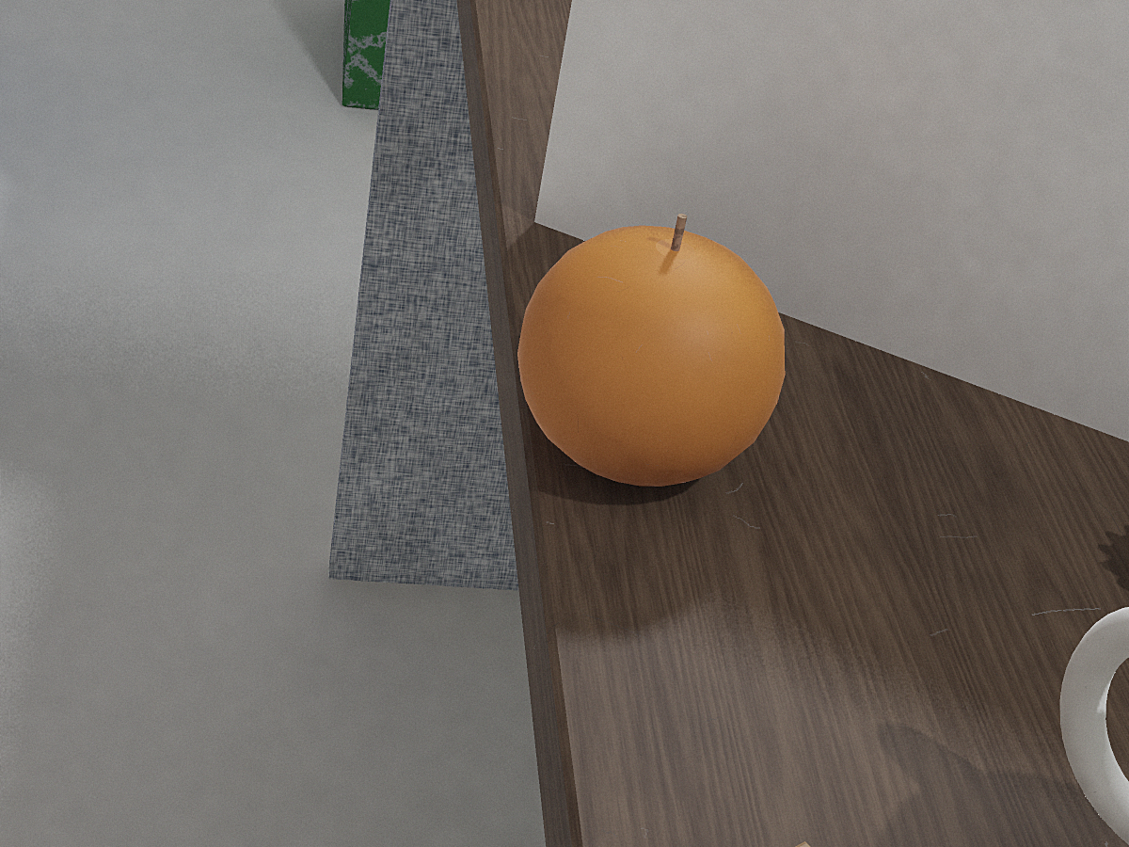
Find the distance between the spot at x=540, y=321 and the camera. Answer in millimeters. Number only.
479
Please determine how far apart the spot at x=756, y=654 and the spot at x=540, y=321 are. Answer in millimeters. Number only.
106
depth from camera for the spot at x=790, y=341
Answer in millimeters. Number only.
584
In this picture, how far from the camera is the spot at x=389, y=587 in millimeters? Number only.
1547
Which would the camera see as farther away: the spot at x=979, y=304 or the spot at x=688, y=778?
spot at x=979, y=304
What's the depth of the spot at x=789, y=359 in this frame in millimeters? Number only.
575
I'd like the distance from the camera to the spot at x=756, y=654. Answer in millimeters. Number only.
455
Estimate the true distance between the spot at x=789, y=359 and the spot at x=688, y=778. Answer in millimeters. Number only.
196
